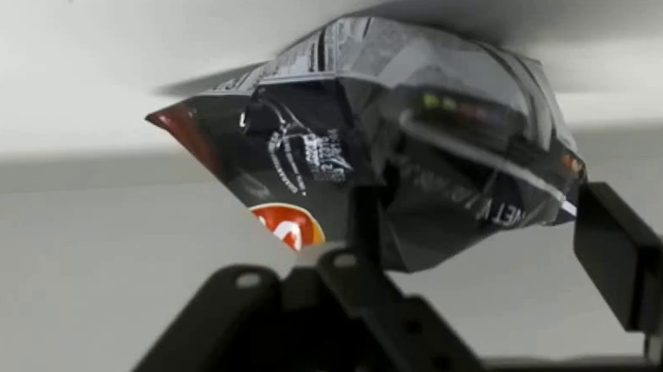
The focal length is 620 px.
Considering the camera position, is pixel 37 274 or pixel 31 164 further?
pixel 37 274

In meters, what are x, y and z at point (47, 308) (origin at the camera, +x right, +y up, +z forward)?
(-0.176, -0.076, 0.402)

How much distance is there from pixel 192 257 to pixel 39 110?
6.08 inches

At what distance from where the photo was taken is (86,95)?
0.260m

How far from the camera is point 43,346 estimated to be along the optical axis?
15.72 inches

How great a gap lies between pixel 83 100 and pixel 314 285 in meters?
0.184

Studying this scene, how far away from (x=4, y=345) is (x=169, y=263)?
4.31 inches

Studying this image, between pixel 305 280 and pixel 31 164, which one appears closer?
pixel 305 280

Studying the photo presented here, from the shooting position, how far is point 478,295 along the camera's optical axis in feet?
1.286

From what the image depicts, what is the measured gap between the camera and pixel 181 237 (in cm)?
40.5

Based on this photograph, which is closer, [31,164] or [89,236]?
[31,164]

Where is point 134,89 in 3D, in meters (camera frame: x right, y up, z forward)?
(-0.080, 0.039, 0.256)

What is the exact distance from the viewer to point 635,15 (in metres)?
0.210

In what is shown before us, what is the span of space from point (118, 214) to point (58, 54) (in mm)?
201

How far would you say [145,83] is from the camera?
0.251m

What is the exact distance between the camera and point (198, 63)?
0.234m

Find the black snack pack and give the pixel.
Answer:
(317, 144)

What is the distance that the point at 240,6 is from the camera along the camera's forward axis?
0.634ft
